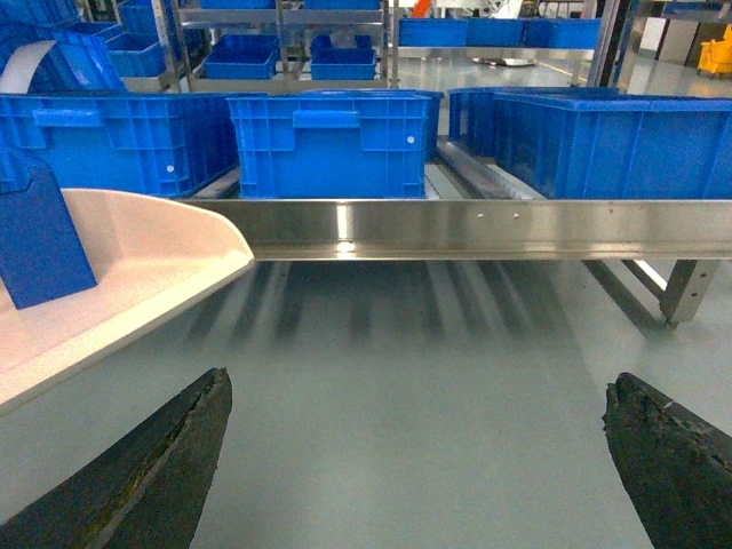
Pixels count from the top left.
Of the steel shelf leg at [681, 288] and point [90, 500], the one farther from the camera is the steel shelf leg at [681, 288].
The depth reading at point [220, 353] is 981 mm.
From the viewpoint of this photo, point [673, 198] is 758 mm away.
